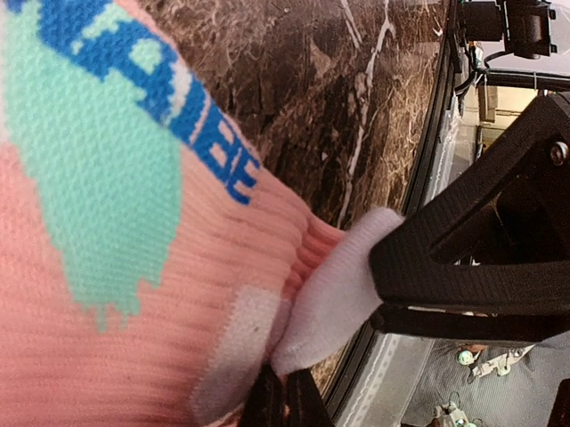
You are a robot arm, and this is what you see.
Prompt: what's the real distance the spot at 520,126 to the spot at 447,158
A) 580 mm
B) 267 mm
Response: B) 267 mm

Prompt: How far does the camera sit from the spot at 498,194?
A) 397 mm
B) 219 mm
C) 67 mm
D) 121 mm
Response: C) 67 mm

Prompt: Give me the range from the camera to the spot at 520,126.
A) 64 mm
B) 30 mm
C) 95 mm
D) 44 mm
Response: A) 64 mm

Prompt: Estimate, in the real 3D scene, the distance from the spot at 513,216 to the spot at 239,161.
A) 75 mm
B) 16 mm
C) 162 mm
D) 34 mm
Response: A) 75 mm

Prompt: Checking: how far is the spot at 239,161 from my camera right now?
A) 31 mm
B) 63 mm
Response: B) 63 mm

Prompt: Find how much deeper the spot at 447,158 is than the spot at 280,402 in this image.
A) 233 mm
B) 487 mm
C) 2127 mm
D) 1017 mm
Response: A) 233 mm

